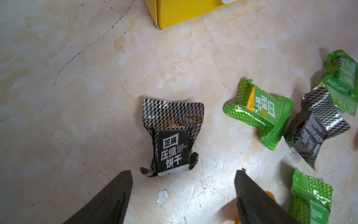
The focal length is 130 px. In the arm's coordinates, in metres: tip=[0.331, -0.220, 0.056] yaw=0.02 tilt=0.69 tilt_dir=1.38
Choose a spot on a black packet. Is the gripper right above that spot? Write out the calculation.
Black packet: at (170, 139)
Spot straight below the gripper: (176, 170)
Gap right in the picture ~ -0.005 m
Gap up in the picture ~ 0.025 m
Picture right, in the arm's axes = (cos(yaw), sin(yaw)) = (cos(0.02), sin(0.02)) = (1.000, 0.020)
Picture up, in the arm's axes = (-sin(yaw), cos(yaw)) = (-0.020, 1.000)
Move = gap right * picture right + gap up * picture up = -0.005 * (1.000, 0.020) + 0.025 * (-0.020, 1.000) = (-0.005, 0.025) m
New position = tip + move = (0.331, -0.220) + (-0.005, 0.025) = (0.326, -0.195) m
Distance to move = sqrt((-0.005)**2 + 0.025**2) = 0.025 m
Lined up (within 0.02 m)? 0.025 >= 0.02, so no
